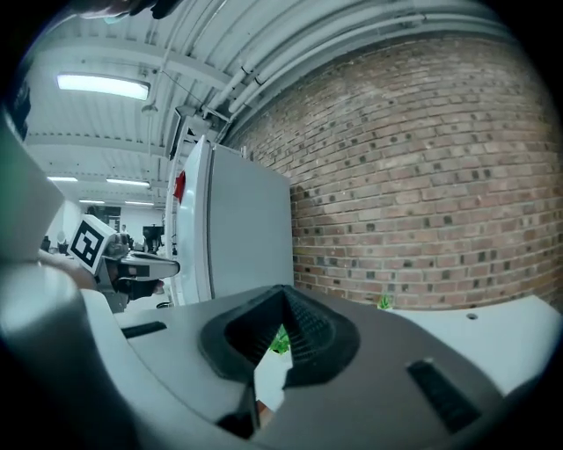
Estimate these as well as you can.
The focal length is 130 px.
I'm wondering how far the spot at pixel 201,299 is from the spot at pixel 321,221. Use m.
Straight line: 0.667 m.

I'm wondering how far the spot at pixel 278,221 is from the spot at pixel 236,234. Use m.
Straight line: 0.264 m.

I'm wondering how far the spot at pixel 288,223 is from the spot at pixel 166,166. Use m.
Straight line: 3.779 m.

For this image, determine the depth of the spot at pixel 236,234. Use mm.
Roughly 508 mm from the viewpoint.

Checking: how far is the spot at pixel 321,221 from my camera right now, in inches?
I'd say 29.0 in.

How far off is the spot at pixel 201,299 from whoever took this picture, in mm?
It's roughly 364 mm from the lens.

